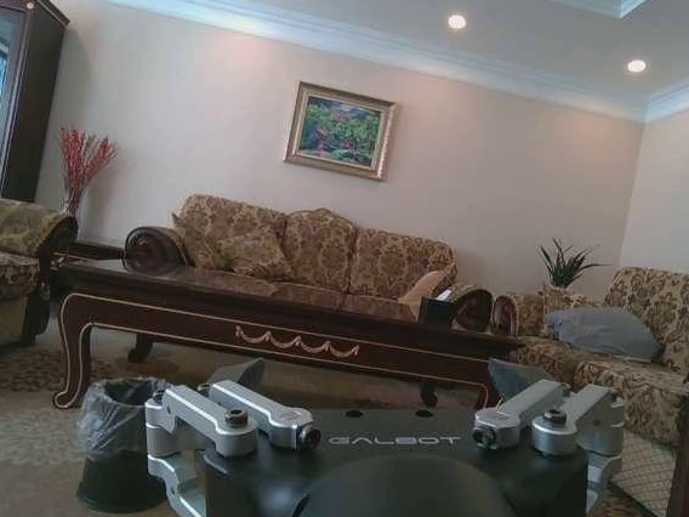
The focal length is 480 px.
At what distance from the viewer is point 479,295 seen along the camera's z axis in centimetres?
291.9

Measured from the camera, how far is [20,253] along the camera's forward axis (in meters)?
2.129

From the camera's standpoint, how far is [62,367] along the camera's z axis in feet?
6.884

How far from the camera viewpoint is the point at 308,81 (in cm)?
379.1

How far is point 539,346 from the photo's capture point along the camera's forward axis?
2336mm

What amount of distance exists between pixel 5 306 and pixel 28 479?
3.617 feet

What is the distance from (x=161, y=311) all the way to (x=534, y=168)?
3.330 m

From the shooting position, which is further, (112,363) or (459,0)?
(459,0)

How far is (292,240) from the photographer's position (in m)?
3.504

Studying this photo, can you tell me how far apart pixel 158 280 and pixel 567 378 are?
67.45 inches

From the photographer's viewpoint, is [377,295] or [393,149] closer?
[377,295]

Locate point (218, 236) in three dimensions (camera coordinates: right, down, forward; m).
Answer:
(-0.892, -0.161, 3.404)

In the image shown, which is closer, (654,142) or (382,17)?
(382,17)

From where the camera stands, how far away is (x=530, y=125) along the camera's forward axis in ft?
12.990

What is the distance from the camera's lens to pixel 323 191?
3.824 metres

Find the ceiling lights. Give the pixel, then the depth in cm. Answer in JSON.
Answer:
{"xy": [457, 21], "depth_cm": 338.7}

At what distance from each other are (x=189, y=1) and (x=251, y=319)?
3076 mm

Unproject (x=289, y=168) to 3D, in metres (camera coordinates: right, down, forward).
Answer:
(-0.438, -0.720, 3.797)
